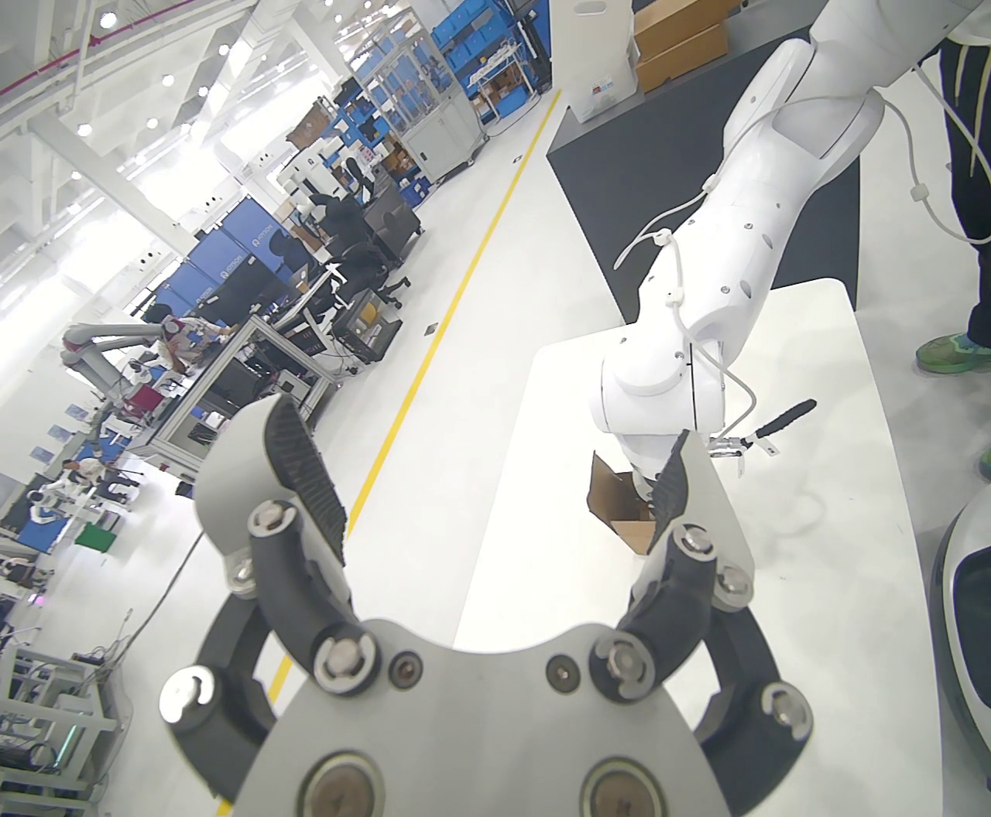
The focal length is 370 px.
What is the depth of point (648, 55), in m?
0.86
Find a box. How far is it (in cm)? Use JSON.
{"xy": [710, 43], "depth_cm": 79.2}
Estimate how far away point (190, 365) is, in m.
3.06
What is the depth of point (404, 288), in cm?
384.2
